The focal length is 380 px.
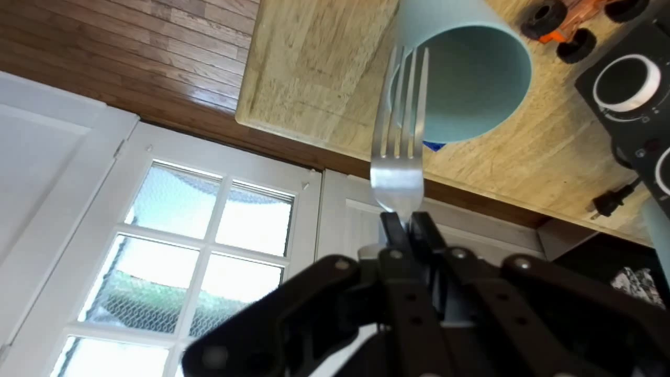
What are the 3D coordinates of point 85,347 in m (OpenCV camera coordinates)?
(-0.773, 0.479, 1.178)

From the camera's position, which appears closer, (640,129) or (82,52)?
(640,129)

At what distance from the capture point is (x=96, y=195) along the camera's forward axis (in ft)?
4.69

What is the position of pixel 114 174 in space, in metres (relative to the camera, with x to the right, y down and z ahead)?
(-0.872, -0.065, 1.503)

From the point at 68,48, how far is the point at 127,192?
570mm

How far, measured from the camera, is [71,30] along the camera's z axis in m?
1.38

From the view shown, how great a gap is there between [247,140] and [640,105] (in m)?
1.60

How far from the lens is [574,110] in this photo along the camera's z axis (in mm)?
410

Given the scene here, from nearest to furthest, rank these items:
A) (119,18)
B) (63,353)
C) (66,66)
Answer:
(63,353) < (119,18) < (66,66)

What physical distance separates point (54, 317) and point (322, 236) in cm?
94.9

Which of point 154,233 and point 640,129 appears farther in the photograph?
point 154,233

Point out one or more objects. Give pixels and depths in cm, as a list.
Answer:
- fork (397,180): 19.0 cm

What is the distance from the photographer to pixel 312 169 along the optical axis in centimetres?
186.0

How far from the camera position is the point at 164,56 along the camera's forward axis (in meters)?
1.45

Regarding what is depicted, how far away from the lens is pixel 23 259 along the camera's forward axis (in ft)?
4.01

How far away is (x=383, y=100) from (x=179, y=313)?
1331 mm

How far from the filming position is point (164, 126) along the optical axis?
1.71 metres

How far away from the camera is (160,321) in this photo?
1.28m
